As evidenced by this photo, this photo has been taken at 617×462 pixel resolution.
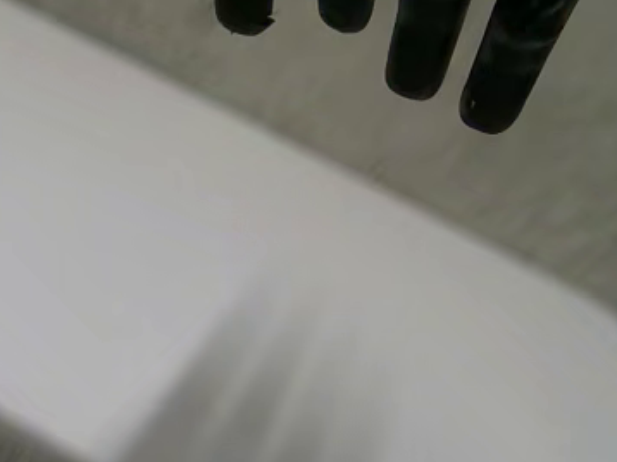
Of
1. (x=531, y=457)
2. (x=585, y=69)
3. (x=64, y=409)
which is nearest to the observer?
(x=64, y=409)

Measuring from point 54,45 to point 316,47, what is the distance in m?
0.195

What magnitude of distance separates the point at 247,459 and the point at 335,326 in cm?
10.9

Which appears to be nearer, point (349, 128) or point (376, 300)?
point (376, 300)

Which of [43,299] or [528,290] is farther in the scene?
[528,290]

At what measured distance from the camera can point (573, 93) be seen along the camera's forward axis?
0.457 metres

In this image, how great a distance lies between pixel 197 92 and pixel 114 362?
31.4 centimetres

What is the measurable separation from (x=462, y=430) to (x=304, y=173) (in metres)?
0.224

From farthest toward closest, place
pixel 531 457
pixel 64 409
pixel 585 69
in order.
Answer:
pixel 585 69, pixel 531 457, pixel 64 409

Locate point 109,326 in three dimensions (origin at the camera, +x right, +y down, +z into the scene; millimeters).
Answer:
(-85, 41, 281)

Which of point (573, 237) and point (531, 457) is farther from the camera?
point (573, 237)

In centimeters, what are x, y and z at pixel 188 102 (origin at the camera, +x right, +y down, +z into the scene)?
(-9.1, -9.6, 50.9)

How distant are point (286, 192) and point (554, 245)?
0.654 ft

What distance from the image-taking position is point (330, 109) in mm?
525

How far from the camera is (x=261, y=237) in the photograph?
39.0cm

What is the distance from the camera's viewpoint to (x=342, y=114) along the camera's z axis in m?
0.524

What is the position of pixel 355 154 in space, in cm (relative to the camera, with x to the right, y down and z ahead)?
(3.5, -5.9, 53.8)

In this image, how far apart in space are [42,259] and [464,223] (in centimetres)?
32.8

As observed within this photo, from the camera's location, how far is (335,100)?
1.707ft

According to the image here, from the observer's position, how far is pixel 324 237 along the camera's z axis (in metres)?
0.422

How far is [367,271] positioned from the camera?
0.411 meters

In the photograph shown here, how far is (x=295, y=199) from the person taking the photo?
17.66 inches

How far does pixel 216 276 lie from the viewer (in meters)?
0.342
